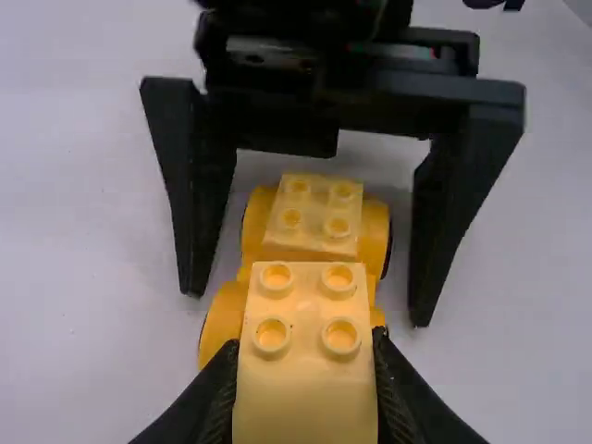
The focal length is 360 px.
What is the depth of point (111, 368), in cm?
13.0
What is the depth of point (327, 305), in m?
0.092
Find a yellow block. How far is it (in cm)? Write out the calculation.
Pixel: (305, 376)
Opposite edges: (239, 352), (372, 352)
Apparent span = 372 - 239 = 133 px
True span ≈ 3.1 cm
Distance from the camera = focal length × true span / apparent span = 360 × 3.1 / 133 = 8.4 cm
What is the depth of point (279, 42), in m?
0.127
